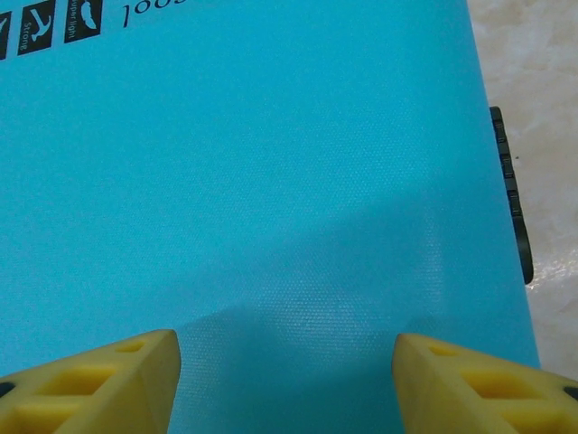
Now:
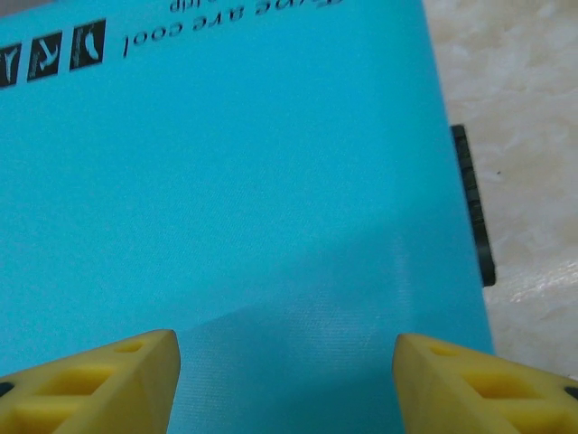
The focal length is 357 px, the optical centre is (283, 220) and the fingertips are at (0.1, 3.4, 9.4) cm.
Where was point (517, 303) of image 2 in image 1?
[536, 294]
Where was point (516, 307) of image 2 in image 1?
[534, 298]
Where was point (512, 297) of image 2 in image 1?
[530, 287]
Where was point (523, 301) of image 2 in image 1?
[541, 292]
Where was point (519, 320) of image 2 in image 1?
[537, 312]
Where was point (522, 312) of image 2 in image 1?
[540, 303]
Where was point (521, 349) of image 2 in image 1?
[539, 343]
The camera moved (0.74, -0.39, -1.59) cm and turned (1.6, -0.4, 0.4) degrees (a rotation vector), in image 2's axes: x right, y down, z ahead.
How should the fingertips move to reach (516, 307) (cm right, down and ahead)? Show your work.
Same point in image 1: (534, 298)
Lens distortion: small
With the camera's turn undone = (534, 298) rotated by (-1.6, 0.4, -0.4) degrees = (540, 307)
Shift in x = 540 - 516 = 24 px
Pixels from centre = 540 - 283 = 257 px
Depth = (focal length * move right - pixels from centre * move ahead) / shift = (357 * 0.74 - 257 * (-1.59)) / 24 = (264.18 - (-408.63)) / 24 = 672.81 / 24 = 28.0 cm
Right of the camera: about 18.6 cm
Down from the camera: about 7.0 cm
From the fingertips = (right, down, depth) - fingertips = (18.6, 7.0, 28.0) - (0.1, 3.4, 9.4) = (18.5, 3.6, 18.6) cm
Between the fingers? no
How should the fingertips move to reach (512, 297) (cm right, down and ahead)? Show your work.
Same point in image 1: (530, 287)
Lens distortion: small
With the camera's turn undone = (530, 287) rotated by (-1.6, 0.4, -0.4) degrees = (536, 296)
Shift in x = 536 - 512 = 24 px
Pixels from centre = 536 - 283 = 253 px
Depth = (focal length * move right - pixels from centre * move ahead) / shift = (357 * 0.74 - 253 * (-1.59)) / 24 = (264.18 - (-402.27)) / 24 = 666.45 / 24 = 27.8 cm
Right of the camera: about 18.1 cm
Down from the camera: about 6.1 cm
From the fingertips = (right, down, depth) - fingertips = (18.1, 6.1, 27.8) - (0.1, 3.4, 9.4) = (18.0, 2.7, 18.4) cm
Between the fingers? no
